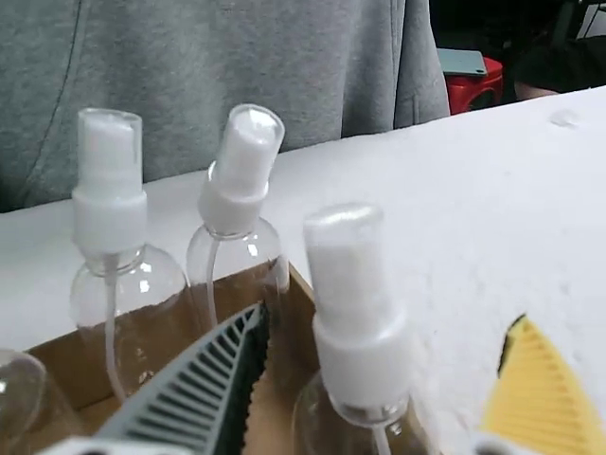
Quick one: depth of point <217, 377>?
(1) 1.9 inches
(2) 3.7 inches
2
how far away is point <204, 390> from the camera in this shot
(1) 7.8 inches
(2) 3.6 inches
2
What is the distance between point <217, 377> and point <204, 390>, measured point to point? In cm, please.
0.4 centimetres
